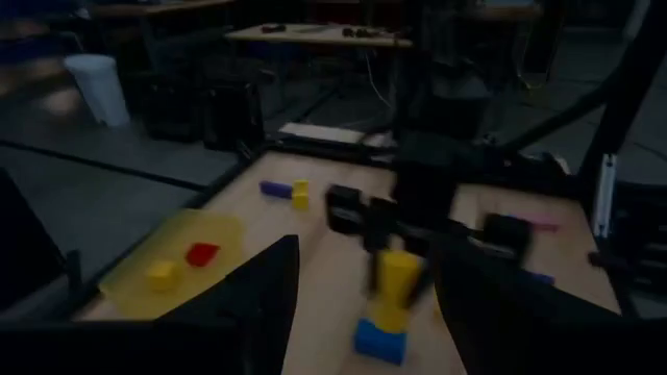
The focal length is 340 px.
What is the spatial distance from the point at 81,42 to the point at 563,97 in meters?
4.833

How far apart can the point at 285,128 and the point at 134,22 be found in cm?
288.6

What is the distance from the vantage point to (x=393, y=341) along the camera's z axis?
1.313 ft

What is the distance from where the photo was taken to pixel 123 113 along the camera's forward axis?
319.6 cm

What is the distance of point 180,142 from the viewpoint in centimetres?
289.8

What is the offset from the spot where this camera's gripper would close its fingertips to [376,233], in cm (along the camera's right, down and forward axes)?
(2.5, 1.8, 18.0)

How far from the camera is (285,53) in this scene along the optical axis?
3.597 metres

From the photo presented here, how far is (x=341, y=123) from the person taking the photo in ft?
10.144

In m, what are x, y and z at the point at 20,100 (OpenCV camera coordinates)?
(-3.247, -0.928, 3.438)

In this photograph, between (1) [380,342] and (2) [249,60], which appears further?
(2) [249,60]

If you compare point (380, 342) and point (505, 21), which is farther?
point (505, 21)

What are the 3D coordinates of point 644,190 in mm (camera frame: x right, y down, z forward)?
(628, -1, 679)

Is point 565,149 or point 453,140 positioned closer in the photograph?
point 453,140

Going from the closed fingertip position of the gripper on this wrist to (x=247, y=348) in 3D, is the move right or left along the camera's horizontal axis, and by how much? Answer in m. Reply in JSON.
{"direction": "left", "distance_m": 0.026}

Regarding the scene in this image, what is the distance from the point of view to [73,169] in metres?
2.542

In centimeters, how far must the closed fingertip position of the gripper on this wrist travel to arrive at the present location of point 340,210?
22.5

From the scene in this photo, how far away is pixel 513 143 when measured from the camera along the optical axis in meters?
0.690

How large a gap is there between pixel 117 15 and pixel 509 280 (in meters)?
3.816

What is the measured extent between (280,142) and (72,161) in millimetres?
2596

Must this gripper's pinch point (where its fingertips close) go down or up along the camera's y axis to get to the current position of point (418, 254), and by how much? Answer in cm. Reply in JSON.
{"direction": "down", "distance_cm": 4.0}

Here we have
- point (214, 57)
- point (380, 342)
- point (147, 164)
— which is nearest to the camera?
point (380, 342)

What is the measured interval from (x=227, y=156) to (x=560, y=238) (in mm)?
2445

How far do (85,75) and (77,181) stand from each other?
1.082 metres

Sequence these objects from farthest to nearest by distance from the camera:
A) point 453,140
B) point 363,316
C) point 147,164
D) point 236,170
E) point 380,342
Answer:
point 147,164
point 236,170
point 363,316
point 380,342
point 453,140

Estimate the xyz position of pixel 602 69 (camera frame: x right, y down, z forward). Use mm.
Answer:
(3446, -1567, 4304)

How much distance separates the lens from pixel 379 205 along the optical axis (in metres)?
0.310

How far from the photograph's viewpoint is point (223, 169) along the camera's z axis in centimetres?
249.0
